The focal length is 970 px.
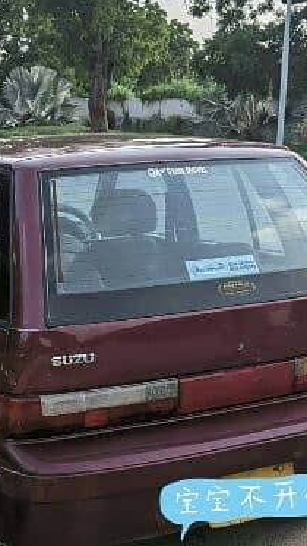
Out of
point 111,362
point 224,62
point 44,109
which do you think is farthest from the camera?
point 44,109

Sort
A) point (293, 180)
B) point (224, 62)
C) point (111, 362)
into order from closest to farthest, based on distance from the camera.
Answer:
point (111, 362)
point (293, 180)
point (224, 62)

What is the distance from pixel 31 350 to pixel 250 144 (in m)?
1.40

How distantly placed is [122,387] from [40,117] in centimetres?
4070

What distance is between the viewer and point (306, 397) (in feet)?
10.7

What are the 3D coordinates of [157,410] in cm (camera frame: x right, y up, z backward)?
(1, -42, -296)

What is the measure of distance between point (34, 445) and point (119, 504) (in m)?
0.31

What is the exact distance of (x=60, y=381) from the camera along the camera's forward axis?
2.83 meters

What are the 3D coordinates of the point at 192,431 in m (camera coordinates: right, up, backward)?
(0.12, -0.49, -3.00)

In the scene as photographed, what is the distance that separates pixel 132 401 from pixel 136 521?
37 cm

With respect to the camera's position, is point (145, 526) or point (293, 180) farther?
point (293, 180)

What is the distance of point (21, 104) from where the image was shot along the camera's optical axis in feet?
139

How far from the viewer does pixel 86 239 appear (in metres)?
3.05

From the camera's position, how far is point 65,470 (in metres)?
2.81

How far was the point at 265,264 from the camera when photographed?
3285 millimetres

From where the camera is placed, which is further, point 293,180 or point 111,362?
point 293,180

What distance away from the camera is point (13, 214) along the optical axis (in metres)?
3.01

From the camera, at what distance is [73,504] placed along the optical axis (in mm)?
2816

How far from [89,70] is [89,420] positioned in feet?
125

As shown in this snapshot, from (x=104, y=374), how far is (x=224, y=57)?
2664 centimetres

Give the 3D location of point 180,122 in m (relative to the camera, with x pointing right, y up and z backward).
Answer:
(0.95, 5.34, -35.18)

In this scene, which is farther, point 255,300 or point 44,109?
point 44,109

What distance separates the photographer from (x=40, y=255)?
9.62 feet
